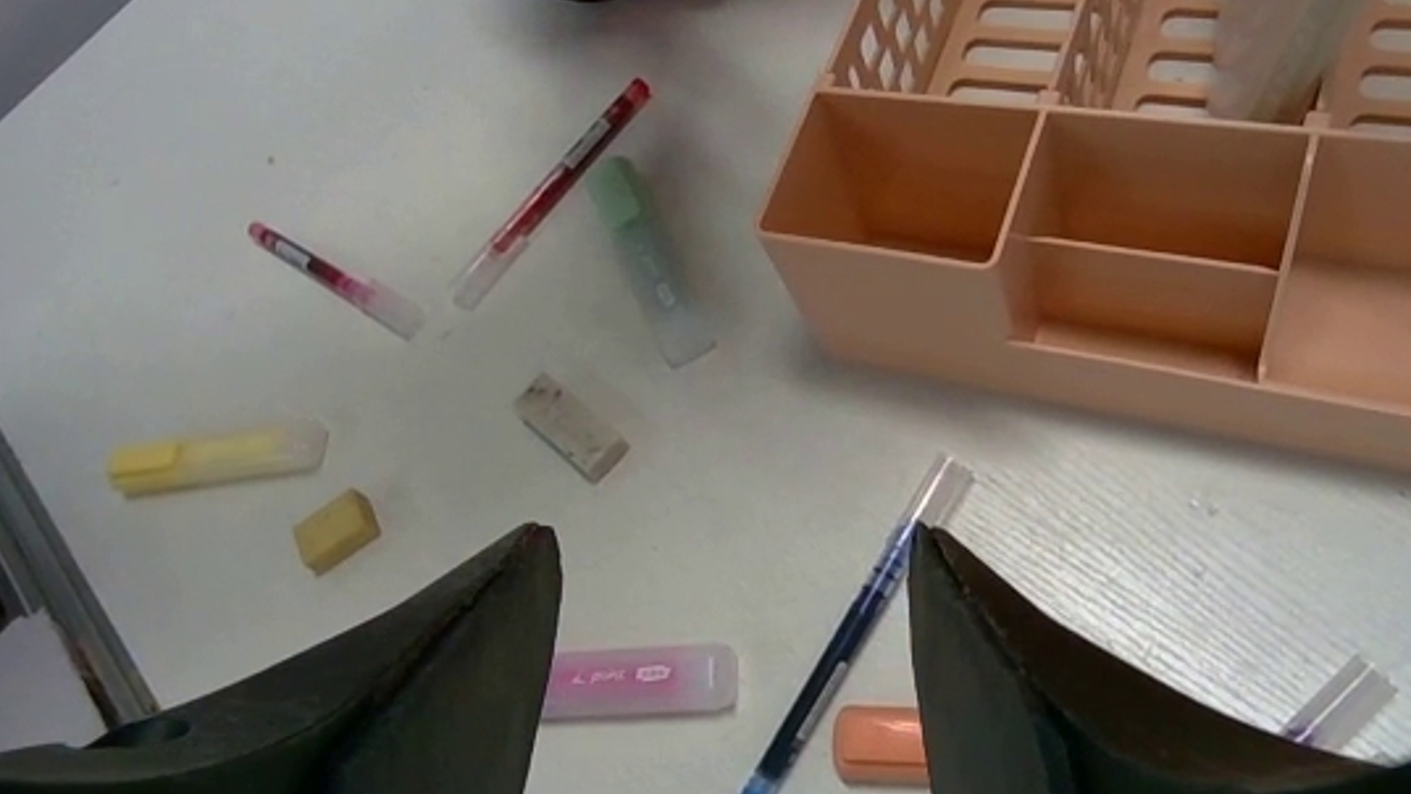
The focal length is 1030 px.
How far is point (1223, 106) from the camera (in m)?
0.372
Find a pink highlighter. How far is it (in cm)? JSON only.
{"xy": [639, 682], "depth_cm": 37.0}
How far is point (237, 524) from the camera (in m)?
0.477
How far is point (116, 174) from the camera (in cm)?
62.9
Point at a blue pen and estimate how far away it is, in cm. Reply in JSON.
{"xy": [855, 632], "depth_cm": 36.2}
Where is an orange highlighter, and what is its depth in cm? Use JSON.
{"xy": [878, 745], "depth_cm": 33.3}
